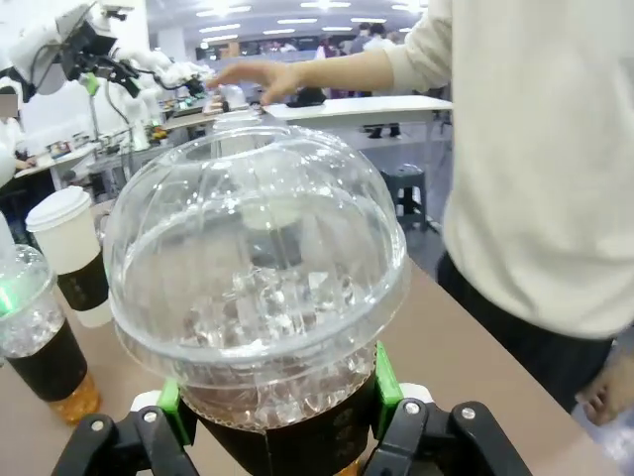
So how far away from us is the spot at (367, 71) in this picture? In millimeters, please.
546
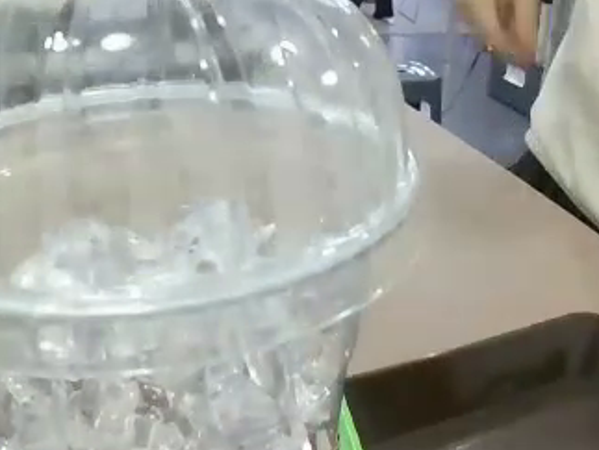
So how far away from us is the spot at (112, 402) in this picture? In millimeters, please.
85
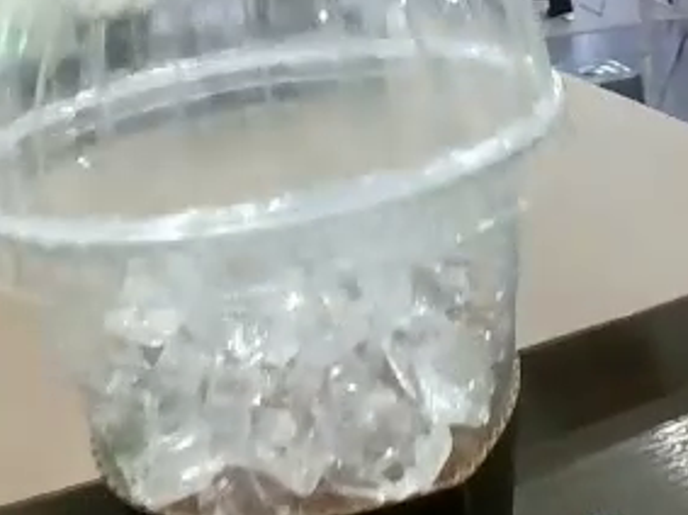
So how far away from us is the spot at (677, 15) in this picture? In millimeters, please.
4581
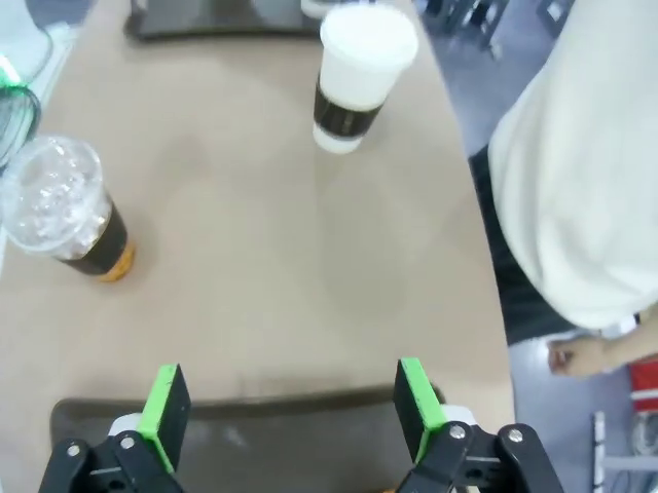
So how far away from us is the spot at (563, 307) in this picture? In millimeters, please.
441
